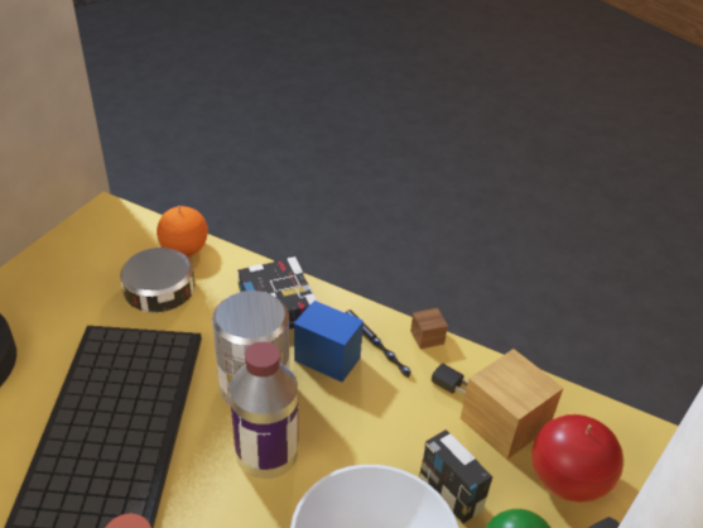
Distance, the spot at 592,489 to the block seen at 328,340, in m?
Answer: 0.282
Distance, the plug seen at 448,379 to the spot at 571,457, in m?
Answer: 0.162
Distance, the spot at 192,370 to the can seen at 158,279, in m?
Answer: 0.127
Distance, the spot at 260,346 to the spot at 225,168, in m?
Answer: 2.149
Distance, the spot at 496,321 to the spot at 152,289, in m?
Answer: 1.505
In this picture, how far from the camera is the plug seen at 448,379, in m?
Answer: 0.828
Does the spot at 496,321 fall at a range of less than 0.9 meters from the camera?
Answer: Nope.
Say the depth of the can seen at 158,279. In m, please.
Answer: 0.896
